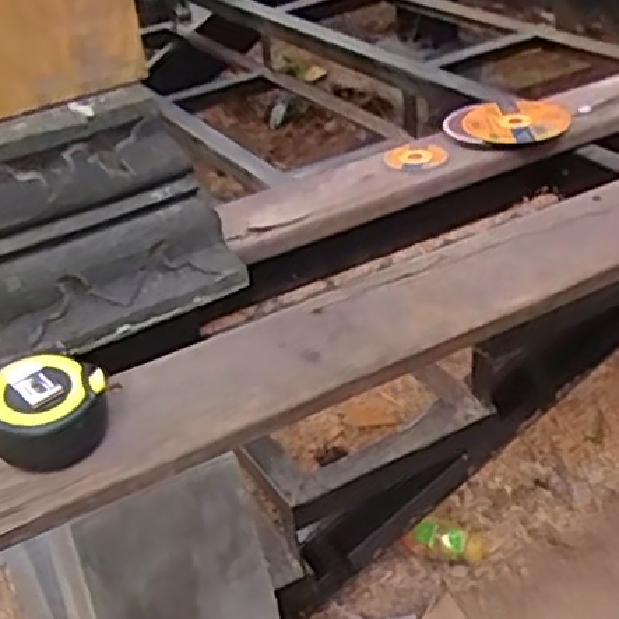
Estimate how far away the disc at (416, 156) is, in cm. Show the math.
Edges: (383, 159), (449, 155)
True size ≈ 6.3 cm
Size in pixels = √((449 − 383)² + (159 − 155)²) = 66 px
Focal length ≈ 910 px
Distance from the camera = focal length × true size ÷ size in pixels = 910 × 6.3 ÷ 66 = 86.9 cm
